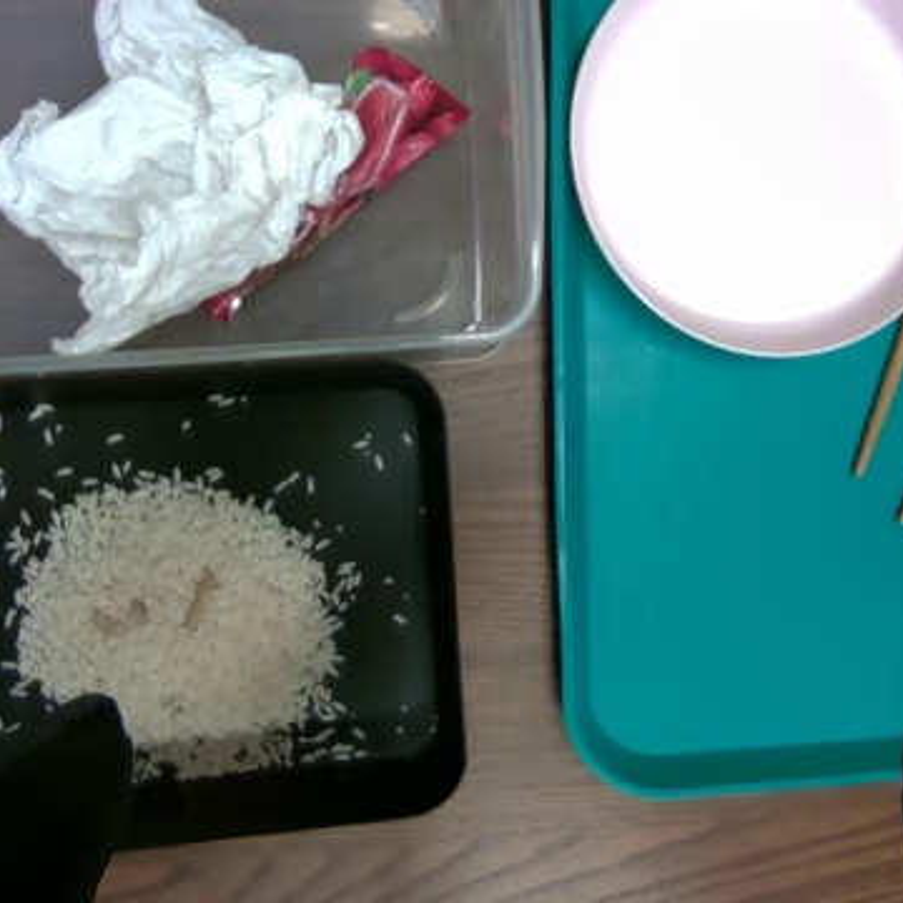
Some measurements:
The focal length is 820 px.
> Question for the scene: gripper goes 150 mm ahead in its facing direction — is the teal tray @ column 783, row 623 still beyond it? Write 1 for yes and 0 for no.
1
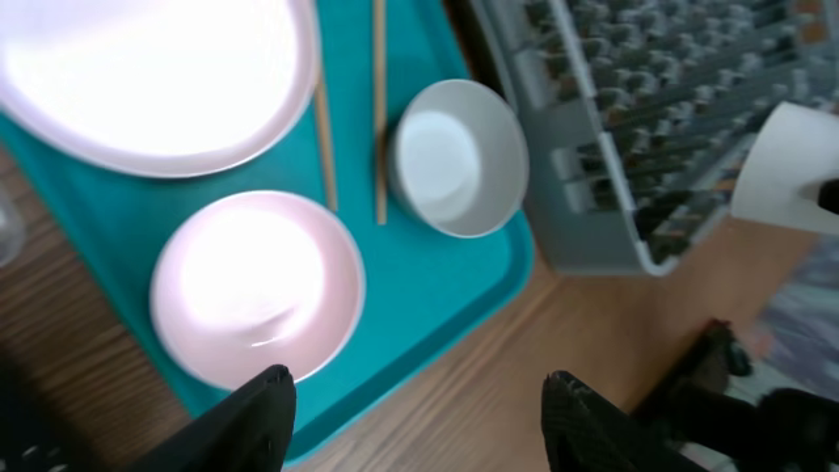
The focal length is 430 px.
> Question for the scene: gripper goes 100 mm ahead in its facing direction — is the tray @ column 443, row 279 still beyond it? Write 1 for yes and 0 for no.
1
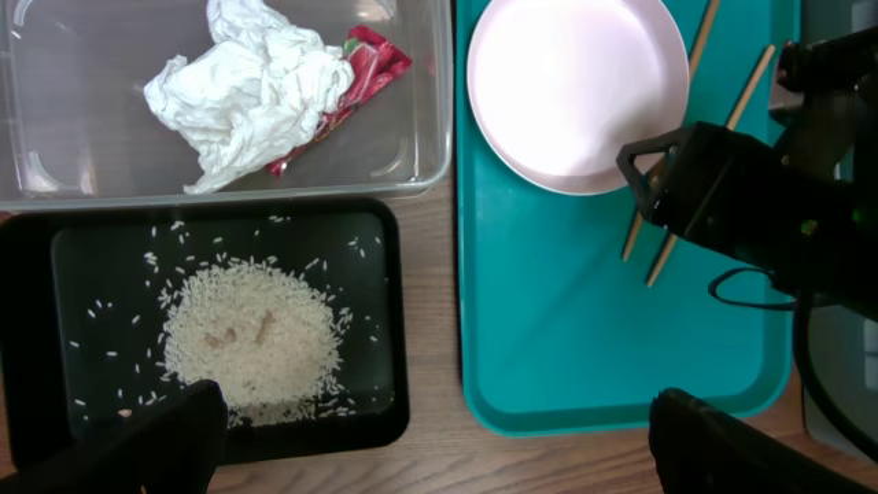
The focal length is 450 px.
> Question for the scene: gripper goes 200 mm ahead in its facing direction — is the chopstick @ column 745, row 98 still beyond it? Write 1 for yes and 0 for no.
1
